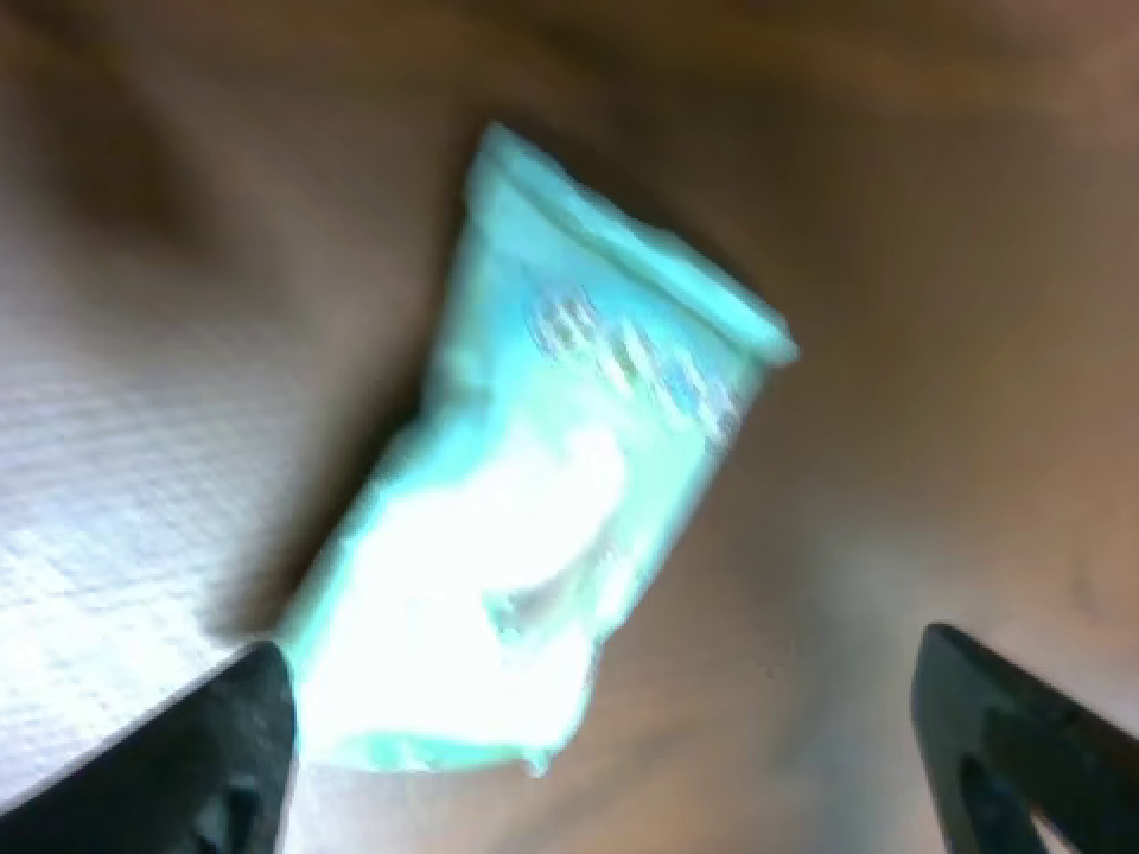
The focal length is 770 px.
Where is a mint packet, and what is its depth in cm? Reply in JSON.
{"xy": [608, 347], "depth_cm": 16.6}
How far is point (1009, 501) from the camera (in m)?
0.291
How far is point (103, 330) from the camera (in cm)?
13.1
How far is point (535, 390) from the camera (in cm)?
16.1
